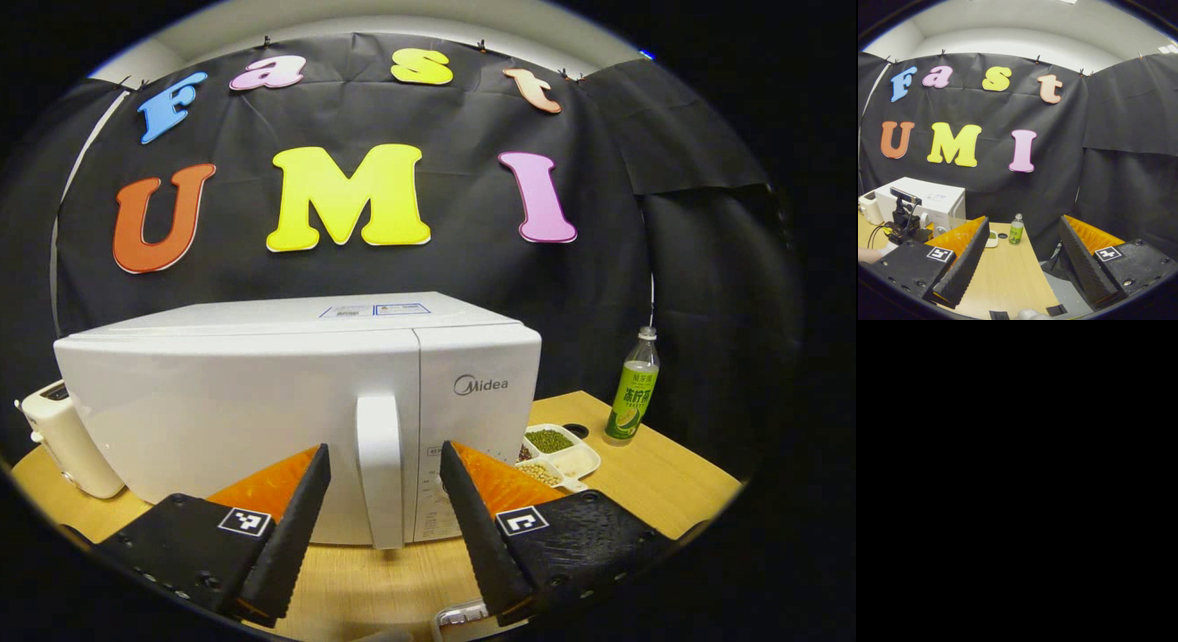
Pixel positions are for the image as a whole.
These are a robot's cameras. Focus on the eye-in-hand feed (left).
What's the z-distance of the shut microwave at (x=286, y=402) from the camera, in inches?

5.4 inches.

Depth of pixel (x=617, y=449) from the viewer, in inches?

It's roughly 12.9 inches from the lens.

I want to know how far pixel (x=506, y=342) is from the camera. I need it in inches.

The depth is 6.0 inches.

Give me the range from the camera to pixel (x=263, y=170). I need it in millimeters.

Somewhere near 471 millimeters.

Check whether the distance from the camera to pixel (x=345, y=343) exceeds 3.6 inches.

yes

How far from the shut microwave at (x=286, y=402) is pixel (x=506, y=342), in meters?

About 0.126 meters apart.

